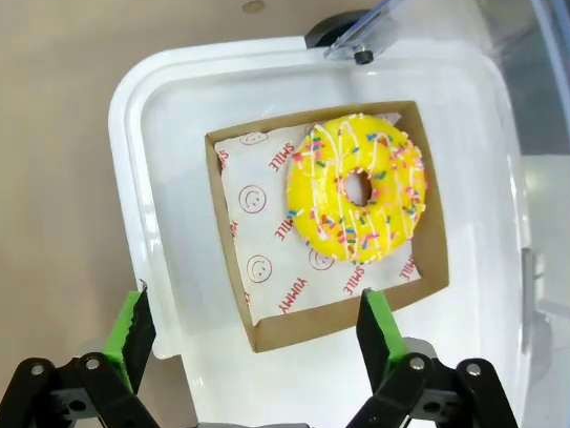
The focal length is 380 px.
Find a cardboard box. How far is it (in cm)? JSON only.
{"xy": [282, 330], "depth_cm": 22.8}
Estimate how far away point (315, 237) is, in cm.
22.0
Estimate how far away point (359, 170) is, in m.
0.229
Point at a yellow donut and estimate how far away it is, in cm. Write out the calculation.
Location: (357, 143)
Edge pixels: (345, 260), (369, 116)
Size in the image = √((369 − 345)² + (260 − 116)²) = 146 px
Physical size ≈ 9.0 cm
Depth = focal length × physical size ÷ size in the image = 380 × 9.0 ÷ 146 = 23.4 cm
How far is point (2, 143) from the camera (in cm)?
22.0
